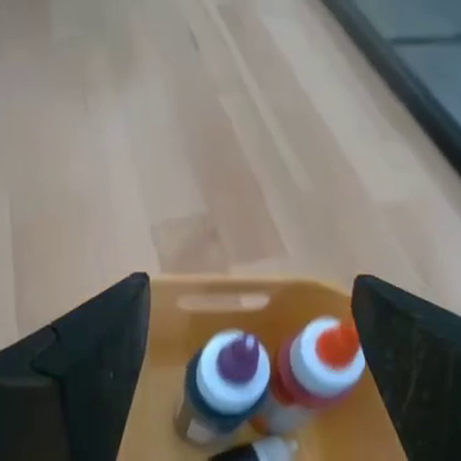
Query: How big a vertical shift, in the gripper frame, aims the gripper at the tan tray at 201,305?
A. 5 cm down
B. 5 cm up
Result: A
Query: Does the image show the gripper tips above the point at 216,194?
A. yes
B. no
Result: B
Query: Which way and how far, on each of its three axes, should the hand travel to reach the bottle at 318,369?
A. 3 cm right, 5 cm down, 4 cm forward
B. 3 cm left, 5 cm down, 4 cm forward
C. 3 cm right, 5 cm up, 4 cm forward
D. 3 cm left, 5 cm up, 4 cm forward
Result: A
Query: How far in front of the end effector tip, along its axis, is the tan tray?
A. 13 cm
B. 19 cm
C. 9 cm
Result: C
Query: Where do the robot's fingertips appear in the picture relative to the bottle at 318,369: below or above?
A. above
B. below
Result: A
